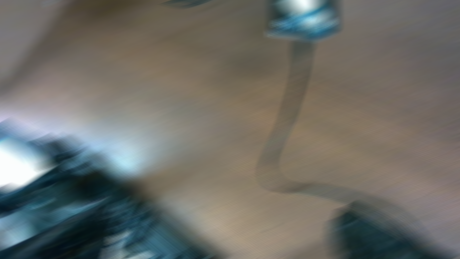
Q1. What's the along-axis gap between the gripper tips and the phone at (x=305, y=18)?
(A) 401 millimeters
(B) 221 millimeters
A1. B

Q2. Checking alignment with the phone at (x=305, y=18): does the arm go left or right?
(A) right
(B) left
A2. A

